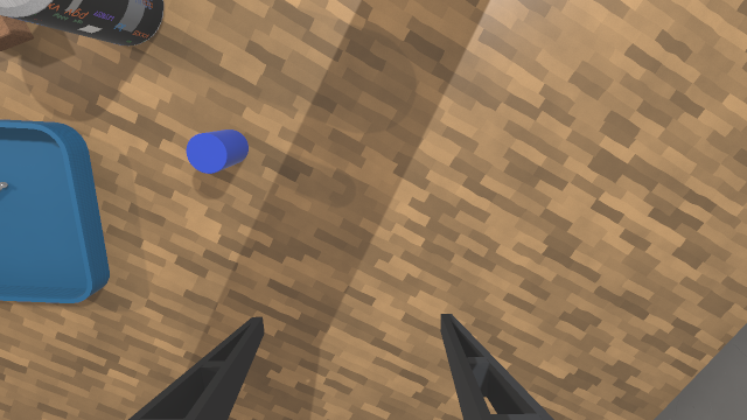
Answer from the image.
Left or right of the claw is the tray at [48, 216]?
It's left for the tray at [48, 216].

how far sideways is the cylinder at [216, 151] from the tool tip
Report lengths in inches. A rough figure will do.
5 inches to the left or so.

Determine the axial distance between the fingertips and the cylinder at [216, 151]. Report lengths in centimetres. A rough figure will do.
Still 17 centimetres.

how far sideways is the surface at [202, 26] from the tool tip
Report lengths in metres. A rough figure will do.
My estimate is 0.14 metres to the left.

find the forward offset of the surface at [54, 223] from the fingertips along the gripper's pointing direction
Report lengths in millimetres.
222 millimetres from the fingertips.

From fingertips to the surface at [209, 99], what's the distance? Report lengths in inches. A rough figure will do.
About 11 inches from the surface at [209, 99].

